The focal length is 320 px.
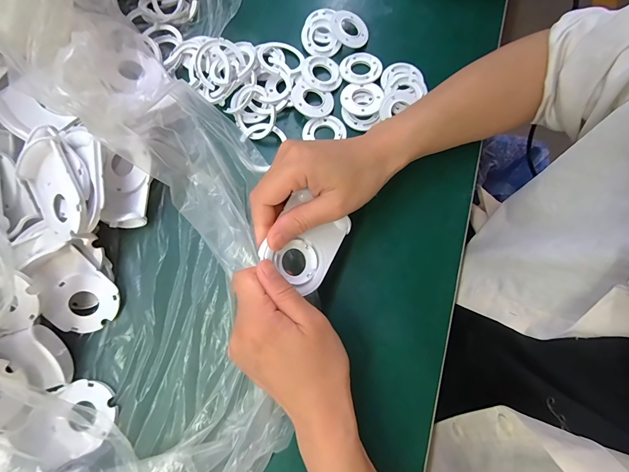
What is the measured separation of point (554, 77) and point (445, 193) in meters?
0.133

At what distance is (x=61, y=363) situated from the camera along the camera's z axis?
0.901ft

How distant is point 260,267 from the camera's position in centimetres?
22.8

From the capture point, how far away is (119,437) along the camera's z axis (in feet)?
0.858

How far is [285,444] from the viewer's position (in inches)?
9.62

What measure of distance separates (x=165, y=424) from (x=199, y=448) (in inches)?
1.61

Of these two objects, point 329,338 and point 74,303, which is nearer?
point 329,338

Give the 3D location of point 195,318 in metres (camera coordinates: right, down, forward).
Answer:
(-0.107, 0.074, 0.293)

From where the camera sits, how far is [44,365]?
0.906 ft

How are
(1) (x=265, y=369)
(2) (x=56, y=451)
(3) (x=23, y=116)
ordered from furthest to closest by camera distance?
(3) (x=23, y=116) > (2) (x=56, y=451) > (1) (x=265, y=369)

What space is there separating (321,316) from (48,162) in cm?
25.5

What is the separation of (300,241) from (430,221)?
0.136 m

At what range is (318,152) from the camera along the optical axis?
22.3cm

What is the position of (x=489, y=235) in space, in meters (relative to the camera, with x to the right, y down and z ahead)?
(0.191, -0.001, 0.349)

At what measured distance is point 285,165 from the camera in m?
0.222

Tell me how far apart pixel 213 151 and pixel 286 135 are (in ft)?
0.246

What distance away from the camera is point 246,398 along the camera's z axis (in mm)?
274

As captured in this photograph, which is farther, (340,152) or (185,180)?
(185,180)

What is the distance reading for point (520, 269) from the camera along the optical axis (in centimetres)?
28.6

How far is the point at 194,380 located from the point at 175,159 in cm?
20.6

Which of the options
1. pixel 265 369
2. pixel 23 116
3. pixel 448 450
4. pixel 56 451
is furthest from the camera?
pixel 448 450

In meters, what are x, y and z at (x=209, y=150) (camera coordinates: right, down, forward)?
(-0.101, -0.083, 0.309)
